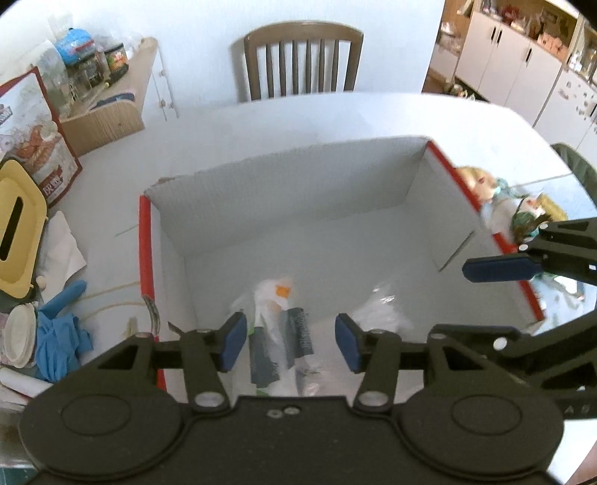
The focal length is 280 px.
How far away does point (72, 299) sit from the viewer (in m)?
0.252

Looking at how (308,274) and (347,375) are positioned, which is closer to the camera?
(347,375)

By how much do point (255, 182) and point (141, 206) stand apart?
98mm

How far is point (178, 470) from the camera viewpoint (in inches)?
1.42

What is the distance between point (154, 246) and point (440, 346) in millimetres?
190

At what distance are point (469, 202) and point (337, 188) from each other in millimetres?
130

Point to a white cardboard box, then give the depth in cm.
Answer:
(373, 175), 27.0 cm

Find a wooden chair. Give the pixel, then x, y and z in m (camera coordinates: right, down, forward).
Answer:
[303,33], at (0.039, -0.784, 0.758)

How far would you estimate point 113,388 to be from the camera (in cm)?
5.5

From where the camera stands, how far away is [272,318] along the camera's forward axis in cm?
20.5

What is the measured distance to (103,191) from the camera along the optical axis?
0.346 m

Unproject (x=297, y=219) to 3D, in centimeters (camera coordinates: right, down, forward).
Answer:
(0.5, -3.7, 29.6)

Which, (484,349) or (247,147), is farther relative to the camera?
(247,147)

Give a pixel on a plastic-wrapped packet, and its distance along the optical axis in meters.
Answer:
(280, 336), 0.201 meters

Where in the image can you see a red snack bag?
[37,131]

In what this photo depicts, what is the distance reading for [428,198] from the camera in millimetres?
273

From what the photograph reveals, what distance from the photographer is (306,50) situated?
84.7 centimetres

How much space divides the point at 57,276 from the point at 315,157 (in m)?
0.349

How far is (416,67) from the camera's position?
1092 millimetres

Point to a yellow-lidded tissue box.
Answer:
[19, 228]

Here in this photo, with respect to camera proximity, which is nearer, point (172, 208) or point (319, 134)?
point (172, 208)

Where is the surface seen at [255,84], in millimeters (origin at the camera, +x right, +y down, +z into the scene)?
(-137, -620, 878)
